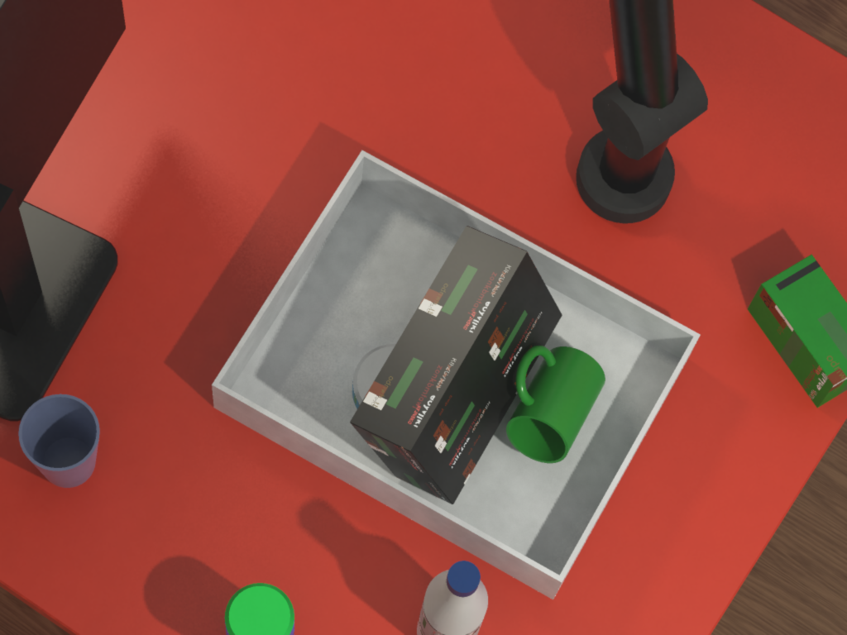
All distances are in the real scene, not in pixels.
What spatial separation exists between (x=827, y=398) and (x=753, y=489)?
4.89 inches

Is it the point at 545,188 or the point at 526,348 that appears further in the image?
the point at 545,188

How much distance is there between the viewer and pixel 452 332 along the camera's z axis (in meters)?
2.200

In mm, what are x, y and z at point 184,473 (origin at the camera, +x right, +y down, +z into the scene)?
(-244, 159, 2324)

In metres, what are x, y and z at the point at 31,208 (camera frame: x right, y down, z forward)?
(-0.414, -0.115, 2.403)

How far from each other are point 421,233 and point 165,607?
18.97 inches

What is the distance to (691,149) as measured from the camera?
8.145 feet

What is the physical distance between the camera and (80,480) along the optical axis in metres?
2.294

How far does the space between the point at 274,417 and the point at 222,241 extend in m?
0.239

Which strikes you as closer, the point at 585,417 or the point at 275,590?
the point at 275,590

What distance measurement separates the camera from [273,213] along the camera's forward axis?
242.8 cm

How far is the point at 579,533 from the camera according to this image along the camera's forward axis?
91.48 inches

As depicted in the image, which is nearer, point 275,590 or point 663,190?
point 275,590

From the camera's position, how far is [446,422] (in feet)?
7.236

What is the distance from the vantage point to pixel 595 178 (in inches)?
95.50

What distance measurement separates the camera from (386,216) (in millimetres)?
2431

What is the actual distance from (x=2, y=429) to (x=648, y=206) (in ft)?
2.344
